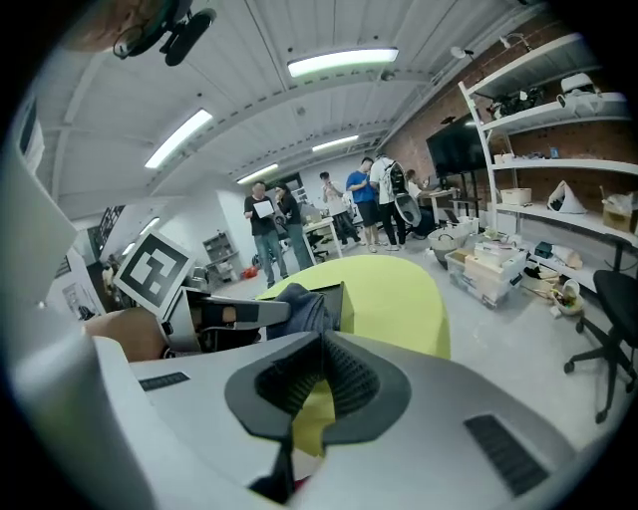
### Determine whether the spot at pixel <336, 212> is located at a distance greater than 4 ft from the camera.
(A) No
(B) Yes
B

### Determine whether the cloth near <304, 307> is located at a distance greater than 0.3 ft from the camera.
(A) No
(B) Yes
B

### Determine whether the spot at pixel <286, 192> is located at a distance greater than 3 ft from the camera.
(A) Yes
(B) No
A

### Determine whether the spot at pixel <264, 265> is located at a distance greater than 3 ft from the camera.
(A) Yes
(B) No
A

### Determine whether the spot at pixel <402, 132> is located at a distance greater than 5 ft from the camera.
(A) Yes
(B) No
A

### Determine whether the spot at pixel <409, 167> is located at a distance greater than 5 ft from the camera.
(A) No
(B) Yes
B

